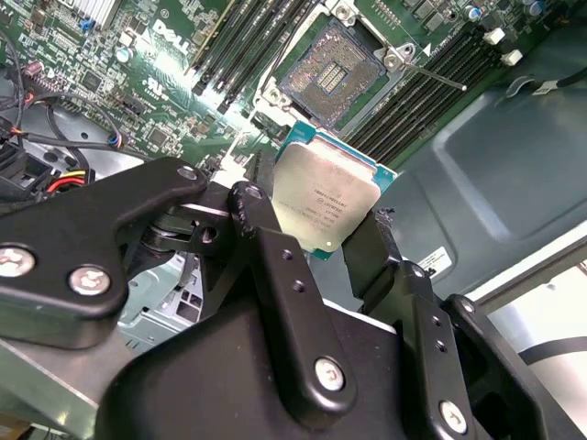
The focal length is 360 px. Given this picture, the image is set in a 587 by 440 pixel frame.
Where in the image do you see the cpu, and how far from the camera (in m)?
[326,197], 0.148 m

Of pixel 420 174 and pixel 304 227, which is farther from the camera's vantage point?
pixel 420 174

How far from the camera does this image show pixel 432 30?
23.5 centimetres

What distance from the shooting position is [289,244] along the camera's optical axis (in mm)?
92

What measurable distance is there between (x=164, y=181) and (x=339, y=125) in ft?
0.663

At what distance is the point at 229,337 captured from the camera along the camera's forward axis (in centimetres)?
6.8

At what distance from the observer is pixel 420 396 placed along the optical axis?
71 millimetres

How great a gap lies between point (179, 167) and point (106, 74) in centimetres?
20.3

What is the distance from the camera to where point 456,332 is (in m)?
0.109

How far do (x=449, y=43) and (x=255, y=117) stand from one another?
0.144 meters

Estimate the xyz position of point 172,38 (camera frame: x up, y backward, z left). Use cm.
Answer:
(12.1, -24.4, 8.1)

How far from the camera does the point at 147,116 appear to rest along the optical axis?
0.906 feet

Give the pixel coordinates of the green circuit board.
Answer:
(138,82)

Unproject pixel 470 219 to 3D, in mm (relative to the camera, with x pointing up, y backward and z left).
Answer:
(-1, -208, -103)

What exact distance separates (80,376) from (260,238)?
1.81 inches

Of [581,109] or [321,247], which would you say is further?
[581,109]

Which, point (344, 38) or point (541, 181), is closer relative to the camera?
point (541, 181)

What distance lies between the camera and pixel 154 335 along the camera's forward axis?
11.80 inches

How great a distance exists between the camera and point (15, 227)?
0.063 m
